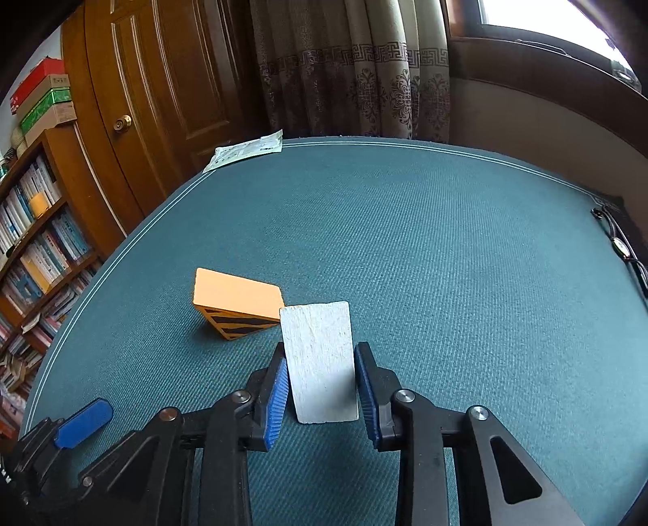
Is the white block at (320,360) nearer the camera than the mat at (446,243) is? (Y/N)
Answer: Y
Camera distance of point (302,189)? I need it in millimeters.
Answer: Seen from the camera, point (302,189) lies at a depth of 259 mm.
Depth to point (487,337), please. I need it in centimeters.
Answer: The camera is separated from point (487,337) by 12.1 cm.
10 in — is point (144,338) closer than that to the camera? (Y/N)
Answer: Y
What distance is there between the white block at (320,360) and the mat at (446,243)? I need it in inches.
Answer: Measured point to point, the white block at (320,360) and the mat at (446,243) are 5.3 in apart.
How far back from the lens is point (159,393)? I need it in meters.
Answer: Point (159,393) appears at a camera distance of 0.126 m.
